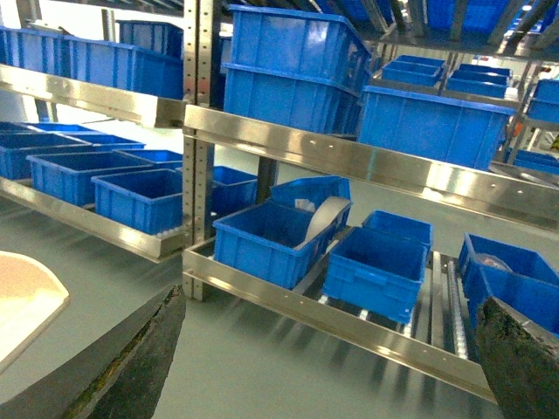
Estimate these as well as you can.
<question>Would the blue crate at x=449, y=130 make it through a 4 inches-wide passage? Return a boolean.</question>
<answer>False</answer>
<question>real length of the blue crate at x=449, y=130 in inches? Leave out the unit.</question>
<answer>13.2</answer>
